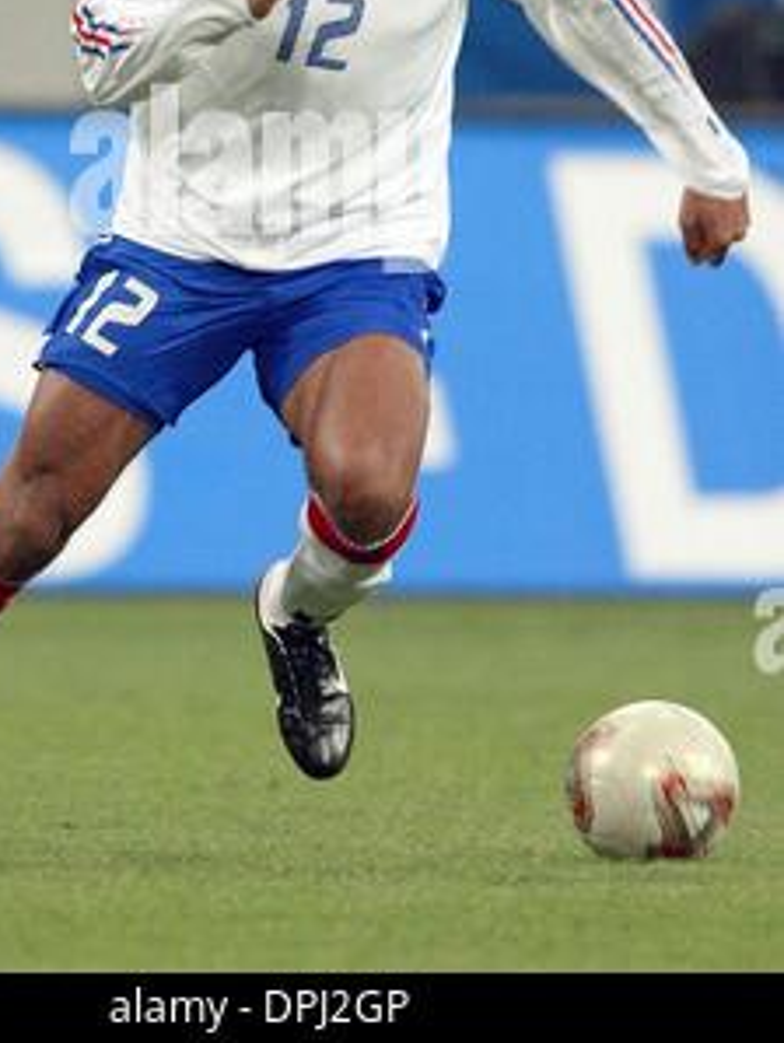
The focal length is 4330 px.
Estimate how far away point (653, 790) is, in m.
8.008
